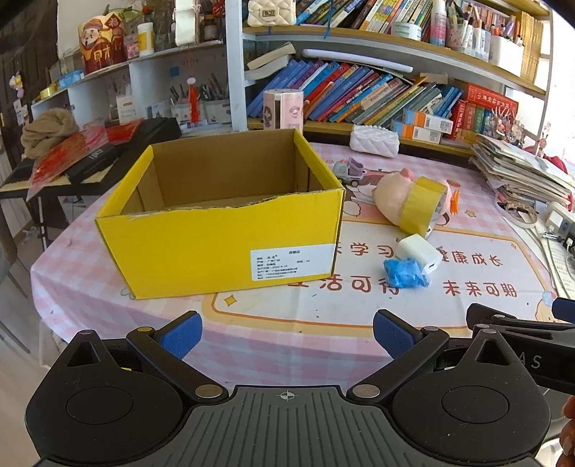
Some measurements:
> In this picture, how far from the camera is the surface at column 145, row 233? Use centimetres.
Estimated at 22.5 cm.
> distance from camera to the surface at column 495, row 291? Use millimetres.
Depth: 288 mm.
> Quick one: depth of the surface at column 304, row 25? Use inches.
20.6 in or so.
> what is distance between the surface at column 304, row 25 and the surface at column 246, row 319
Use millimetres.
approx 711 mm
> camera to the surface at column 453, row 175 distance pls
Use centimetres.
Close to 58.3 cm.
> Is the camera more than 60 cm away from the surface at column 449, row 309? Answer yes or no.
No
